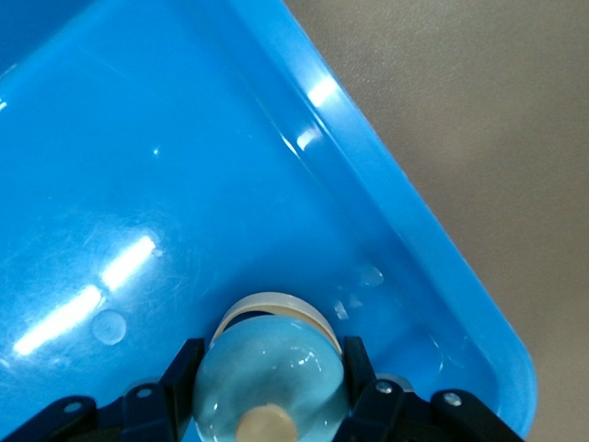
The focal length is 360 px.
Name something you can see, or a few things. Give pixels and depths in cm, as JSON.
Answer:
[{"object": "cream button", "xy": [267, 425], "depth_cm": 10.9}]

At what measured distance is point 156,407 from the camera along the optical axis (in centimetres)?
10.3

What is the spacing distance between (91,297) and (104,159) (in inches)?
2.38

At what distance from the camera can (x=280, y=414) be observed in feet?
0.36

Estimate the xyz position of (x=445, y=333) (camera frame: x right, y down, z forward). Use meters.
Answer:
(0.060, 0.045, 0.143)

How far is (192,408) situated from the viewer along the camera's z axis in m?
0.12

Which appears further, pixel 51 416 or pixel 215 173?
pixel 215 173

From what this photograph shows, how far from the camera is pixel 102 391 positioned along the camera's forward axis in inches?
6.30

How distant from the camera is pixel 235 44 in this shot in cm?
13.5

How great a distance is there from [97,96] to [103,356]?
0.11 m

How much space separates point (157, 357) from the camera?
0.16 m

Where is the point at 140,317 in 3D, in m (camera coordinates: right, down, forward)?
(-0.069, 0.042, 0.157)

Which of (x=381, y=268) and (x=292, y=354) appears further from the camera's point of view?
(x=381, y=268)

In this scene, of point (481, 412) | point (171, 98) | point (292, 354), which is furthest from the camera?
point (171, 98)

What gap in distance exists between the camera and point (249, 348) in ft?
0.40

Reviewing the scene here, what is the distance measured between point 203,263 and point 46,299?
72mm

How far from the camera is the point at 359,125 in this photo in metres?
0.12

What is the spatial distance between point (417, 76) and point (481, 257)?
0.08 metres
